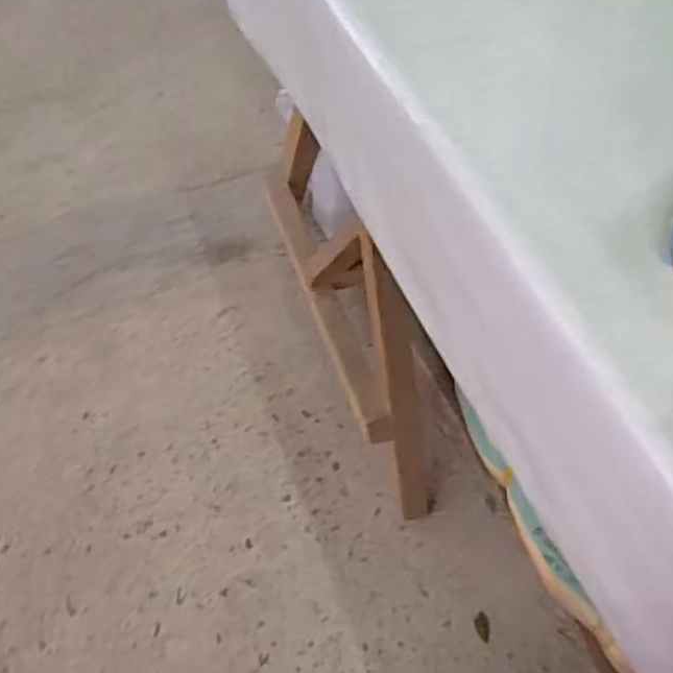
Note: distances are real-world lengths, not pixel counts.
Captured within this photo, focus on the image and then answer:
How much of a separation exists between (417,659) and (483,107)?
33.29 inches

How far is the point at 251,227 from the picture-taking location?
1612 millimetres

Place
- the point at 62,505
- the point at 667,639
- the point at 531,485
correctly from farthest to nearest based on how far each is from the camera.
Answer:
the point at 62,505 > the point at 531,485 > the point at 667,639

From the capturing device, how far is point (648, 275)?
1.843 ft

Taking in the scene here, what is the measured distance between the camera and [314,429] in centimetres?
137.5

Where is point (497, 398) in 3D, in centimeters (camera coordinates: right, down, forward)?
(13.6, 5.2, 65.2)

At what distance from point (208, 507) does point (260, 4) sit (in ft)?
2.630

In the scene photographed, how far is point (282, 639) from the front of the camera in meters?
1.168

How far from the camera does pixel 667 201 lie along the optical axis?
0.606 metres

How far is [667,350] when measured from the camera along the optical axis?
51.7cm

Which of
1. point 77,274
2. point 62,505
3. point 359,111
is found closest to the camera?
point 359,111

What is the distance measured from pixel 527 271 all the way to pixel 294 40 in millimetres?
465

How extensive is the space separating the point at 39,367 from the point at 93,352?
10.9cm

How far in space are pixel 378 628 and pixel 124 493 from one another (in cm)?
47.8

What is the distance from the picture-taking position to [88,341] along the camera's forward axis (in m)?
1.489

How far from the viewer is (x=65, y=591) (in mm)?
1183

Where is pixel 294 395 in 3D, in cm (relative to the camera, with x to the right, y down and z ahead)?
(-8.0, 10.9, 140.2)

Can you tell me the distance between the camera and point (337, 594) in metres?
1.207

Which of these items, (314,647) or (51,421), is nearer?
(314,647)

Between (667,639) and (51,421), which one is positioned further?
(51,421)

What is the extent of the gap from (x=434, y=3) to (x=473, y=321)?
30.5 cm

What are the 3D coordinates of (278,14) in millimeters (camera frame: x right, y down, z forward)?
(-70, -383, 881)

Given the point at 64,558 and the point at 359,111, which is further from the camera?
the point at 64,558
